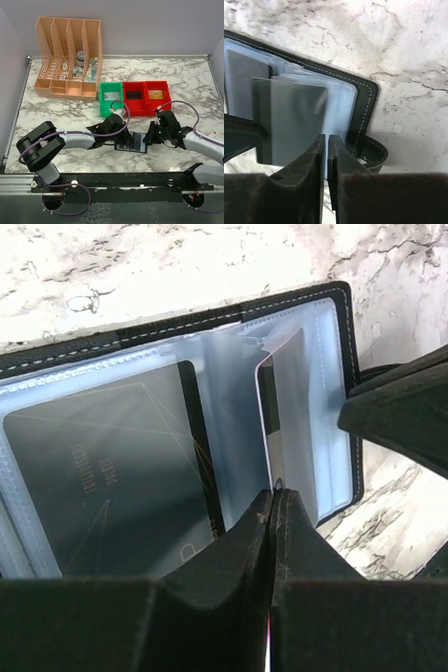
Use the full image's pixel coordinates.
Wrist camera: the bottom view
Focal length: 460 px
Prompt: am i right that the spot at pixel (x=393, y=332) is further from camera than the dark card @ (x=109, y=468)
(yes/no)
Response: yes

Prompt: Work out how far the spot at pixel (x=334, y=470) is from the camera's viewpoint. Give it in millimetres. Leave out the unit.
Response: 197

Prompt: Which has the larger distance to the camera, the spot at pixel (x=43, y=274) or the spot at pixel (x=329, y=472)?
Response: spot at pixel (x=329, y=472)

